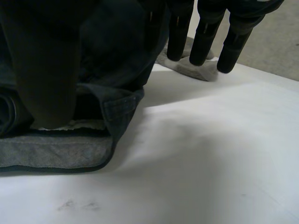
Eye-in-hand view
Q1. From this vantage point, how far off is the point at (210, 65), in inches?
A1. approx. 16.9 in

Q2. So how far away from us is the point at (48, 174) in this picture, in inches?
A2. approx. 5.4 in

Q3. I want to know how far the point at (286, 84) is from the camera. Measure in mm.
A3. approx. 501 mm

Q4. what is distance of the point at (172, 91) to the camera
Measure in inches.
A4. approx. 12.6 in

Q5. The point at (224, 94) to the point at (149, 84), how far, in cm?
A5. approx. 14.4 cm

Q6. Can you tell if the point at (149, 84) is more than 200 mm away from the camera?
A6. yes

